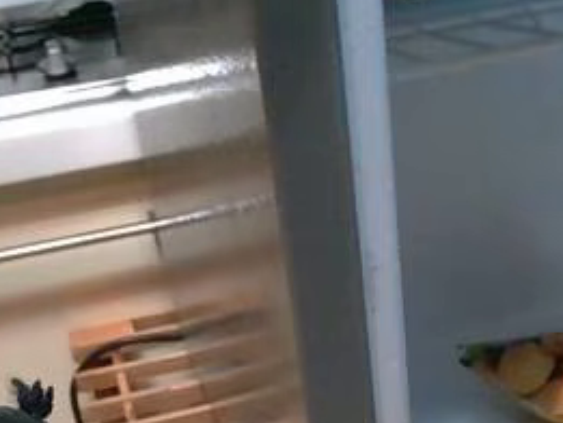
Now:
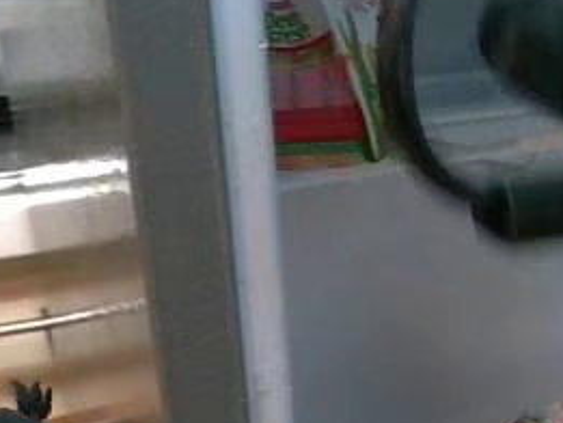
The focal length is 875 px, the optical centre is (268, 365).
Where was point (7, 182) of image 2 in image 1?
[111, 89]
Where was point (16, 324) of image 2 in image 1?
[125, 228]
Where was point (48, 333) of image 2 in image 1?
[156, 235]
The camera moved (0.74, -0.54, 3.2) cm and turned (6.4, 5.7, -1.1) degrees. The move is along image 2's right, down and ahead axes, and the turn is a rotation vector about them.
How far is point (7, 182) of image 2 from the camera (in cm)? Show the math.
Match in image 1: (111, 89)
Lens distortion: small
Corrected for the turn = (111, 89) rotated by (-6.4, -5.7, 1.1) degrees = (29, 185)
Parallax in x = 29 − 7 = 22 px
Pixels from centre = 29 − 268 = -239 px
Depth = (focal length × move right − pixels from centre × move ahead) ÷ parallax = (875 × 0.74 − (-239) × 3.2) ÷ 22 = (647.5 − (-764.8)) ÷ 22 = 1412.3 ÷ 22 = 64.2 cm
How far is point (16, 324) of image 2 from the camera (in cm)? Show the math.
Match in image 1: (125, 228)
Lens distortion: small
Corrected for the turn = (125, 228) rotated by (-6.4, -5.7, 1.1) degrees = (38, 321)
Parallax in x = 38 − 16 = 22 px
Pixels from centre = 38 − 268 = -230 px
Depth = (focal length × move right − pixels from centre × move ahead) ÷ parallax = (875 × 0.74 − (-230) × 3.2) ÷ 22 = (647.5 − (-736)) ÷ 22 = 1383.5 ÷ 22 = 62.9 cm
